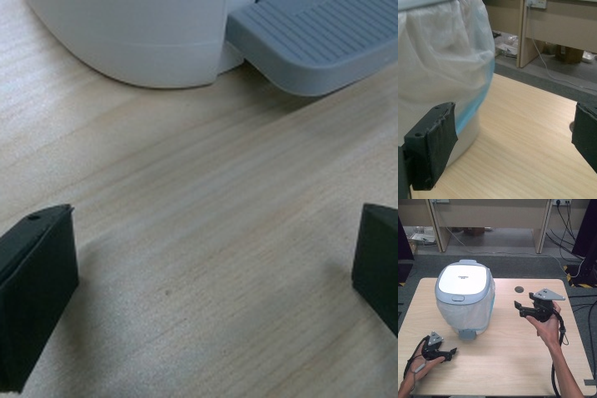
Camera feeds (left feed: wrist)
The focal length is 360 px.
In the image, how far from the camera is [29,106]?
0.14 metres

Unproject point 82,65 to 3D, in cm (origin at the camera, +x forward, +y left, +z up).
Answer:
(14.9, 4.9, 5.6)

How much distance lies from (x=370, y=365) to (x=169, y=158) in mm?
87

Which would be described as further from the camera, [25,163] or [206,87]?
[206,87]

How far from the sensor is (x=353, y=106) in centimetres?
14.4

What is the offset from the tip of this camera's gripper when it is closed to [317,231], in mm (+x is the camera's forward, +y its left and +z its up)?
(2, -32, -3)

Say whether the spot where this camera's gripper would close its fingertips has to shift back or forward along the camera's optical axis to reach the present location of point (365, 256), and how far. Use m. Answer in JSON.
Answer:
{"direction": "back", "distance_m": 0.026}

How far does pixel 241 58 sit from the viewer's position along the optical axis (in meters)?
0.14

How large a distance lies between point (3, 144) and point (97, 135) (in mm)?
33

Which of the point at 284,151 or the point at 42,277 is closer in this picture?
the point at 42,277

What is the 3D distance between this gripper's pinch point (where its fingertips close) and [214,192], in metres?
0.01

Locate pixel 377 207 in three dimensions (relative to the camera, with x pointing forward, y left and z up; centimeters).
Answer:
(8.7, -4.3, -0.2)

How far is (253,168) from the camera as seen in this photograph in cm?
12.7

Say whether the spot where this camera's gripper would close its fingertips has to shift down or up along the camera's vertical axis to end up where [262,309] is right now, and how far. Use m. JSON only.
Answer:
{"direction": "down", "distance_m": 0.024}

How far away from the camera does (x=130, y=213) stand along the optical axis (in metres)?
0.12

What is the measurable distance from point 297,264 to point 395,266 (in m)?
0.04

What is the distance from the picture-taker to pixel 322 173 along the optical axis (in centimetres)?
12.7

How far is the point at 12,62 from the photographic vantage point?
148mm

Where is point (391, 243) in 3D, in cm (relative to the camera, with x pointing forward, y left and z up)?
(7.9, -4.2, -0.9)

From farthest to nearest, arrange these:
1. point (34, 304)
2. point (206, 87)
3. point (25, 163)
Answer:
point (206, 87)
point (25, 163)
point (34, 304)

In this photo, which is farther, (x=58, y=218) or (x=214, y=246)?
(x=214, y=246)

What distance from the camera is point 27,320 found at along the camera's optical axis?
2.62 inches

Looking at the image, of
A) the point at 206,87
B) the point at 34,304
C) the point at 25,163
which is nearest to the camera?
the point at 34,304

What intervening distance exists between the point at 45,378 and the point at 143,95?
0.337 ft

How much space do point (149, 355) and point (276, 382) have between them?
0.03 m

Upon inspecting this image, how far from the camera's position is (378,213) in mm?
84

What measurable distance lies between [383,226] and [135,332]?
68 mm
